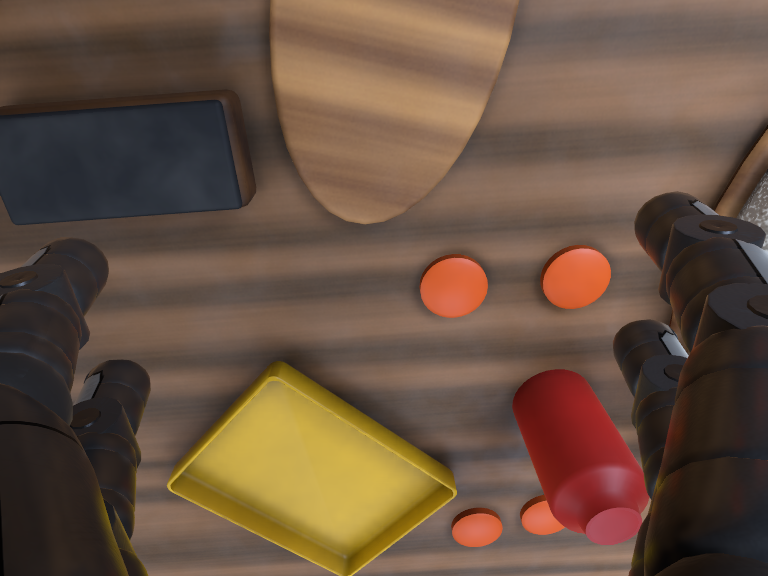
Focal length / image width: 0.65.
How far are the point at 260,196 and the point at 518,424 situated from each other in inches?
9.51

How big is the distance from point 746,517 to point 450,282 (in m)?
0.28

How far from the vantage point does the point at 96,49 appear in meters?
0.26

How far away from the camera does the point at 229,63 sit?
26.9cm

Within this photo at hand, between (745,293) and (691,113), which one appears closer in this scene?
(745,293)

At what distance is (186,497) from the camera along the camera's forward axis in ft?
1.27

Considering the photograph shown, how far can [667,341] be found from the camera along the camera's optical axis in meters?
0.13

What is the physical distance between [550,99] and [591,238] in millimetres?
93

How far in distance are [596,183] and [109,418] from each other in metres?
0.28

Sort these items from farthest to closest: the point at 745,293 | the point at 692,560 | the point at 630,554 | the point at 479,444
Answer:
the point at 630,554
the point at 479,444
the point at 745,293
the point at 692,560

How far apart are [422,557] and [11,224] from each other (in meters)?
0.42

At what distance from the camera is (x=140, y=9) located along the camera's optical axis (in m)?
0.26

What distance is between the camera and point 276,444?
15.38 inches

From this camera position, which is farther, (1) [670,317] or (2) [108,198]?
(1) [670,317]

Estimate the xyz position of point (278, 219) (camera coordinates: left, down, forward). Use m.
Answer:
(0.065, -0.042, 0.310)

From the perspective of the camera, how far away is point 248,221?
0.31m

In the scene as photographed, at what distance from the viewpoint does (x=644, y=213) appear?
123 mm

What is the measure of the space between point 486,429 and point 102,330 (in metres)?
0.29

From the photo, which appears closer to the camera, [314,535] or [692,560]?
[692,560]

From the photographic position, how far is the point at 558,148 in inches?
11.64

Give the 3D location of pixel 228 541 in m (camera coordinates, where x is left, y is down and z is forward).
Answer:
(0.137, 0.223, 0.445)

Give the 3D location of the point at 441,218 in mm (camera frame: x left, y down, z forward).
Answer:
(-36, -43, 313)

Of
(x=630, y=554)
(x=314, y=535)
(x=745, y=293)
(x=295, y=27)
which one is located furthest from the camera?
(x=630, y=554)
